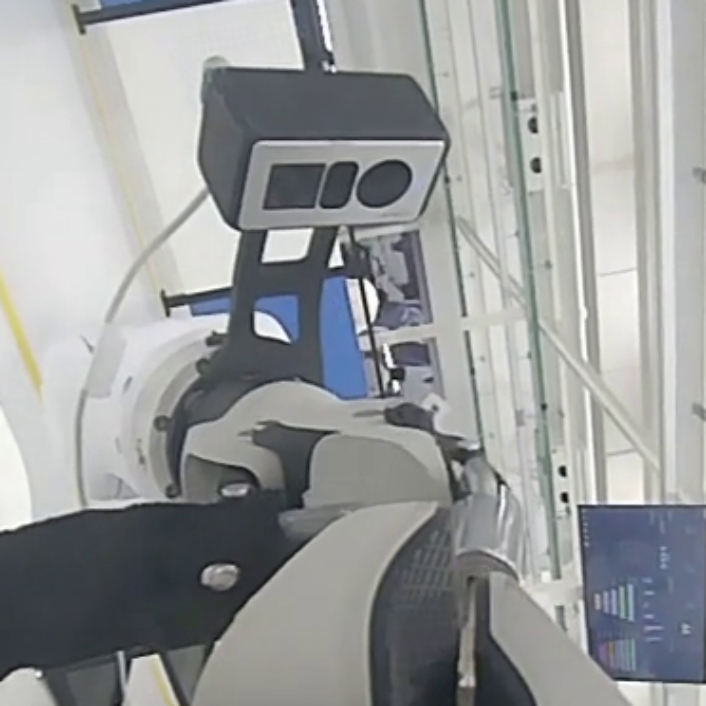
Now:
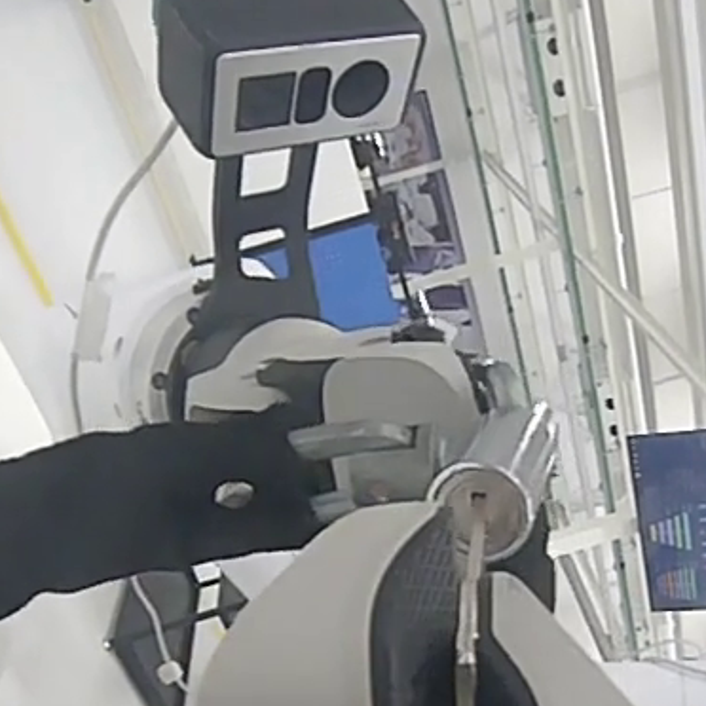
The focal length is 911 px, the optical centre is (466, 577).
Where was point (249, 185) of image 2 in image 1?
[270, 254]
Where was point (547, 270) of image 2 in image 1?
[512, 337]
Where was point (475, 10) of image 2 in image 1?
[461, 83]
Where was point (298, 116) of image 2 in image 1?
[323, 201]
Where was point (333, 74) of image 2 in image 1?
[359, 168]
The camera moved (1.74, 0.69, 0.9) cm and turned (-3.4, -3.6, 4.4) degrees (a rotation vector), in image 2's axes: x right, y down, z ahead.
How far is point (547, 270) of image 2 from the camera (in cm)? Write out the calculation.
Match in image 1: (512, 337)
Lens distortion: small
With the camera's turn undone = (512, 337) rotated by (3.4, 3.6, -4.4) degrees = (550, 272)
Shift in x = 550 − 547 = 3 px, too small to triangulate
Estimated depth ≈ 591.9 cm
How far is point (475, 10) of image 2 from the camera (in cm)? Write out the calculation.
Match in image 1: (461, 83)
Lens distortion: too large to triangulate
Estimated depth ≈ 511.0 cm
